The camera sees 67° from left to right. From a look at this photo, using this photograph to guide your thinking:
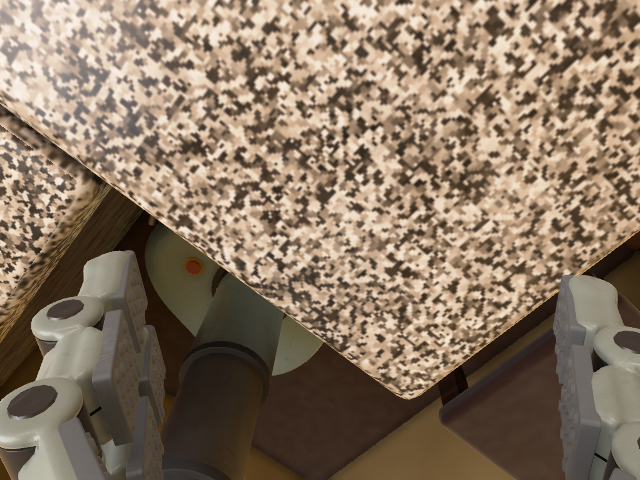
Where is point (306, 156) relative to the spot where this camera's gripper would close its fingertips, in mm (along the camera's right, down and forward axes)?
(-17, -74, 171)

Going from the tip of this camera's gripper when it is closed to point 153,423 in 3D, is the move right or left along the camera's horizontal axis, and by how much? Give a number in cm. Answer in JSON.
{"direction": "left", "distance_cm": 5.0}

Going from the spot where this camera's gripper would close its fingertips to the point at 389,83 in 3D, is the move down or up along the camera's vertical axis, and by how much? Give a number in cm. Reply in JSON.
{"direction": "up", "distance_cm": 11.4}

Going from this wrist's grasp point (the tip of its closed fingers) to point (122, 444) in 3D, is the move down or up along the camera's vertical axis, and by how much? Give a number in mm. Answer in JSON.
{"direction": "down", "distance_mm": 21}

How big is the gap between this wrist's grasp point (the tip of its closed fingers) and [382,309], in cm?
22.6

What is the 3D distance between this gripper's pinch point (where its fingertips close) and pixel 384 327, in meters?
0.24

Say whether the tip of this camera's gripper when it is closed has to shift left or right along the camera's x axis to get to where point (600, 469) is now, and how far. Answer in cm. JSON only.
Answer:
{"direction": "right", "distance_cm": 4.6}

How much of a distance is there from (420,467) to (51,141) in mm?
1432

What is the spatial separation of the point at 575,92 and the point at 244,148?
20.5cm

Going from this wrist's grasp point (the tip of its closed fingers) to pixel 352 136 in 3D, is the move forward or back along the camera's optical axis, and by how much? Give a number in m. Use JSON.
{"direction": "forward", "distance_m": 0.164}

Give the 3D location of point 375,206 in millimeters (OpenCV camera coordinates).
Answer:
(37, -23, 328)

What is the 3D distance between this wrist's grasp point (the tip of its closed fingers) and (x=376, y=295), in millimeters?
218

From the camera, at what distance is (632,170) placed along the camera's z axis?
0.31 m

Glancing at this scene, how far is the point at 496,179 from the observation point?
1.036 ft

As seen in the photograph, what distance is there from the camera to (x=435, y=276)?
0.35 m

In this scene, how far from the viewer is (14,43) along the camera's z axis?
0.29 metres

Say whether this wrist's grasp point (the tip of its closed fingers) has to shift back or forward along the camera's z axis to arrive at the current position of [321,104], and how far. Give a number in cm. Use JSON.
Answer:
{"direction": "forward", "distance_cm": 15.6}

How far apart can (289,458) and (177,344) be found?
0.60 m

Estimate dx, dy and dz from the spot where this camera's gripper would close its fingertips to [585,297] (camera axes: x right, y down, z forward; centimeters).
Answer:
(5.9, -0.6, -2.1)

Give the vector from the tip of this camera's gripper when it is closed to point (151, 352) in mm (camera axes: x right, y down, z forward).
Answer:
(-57, 12, -4)
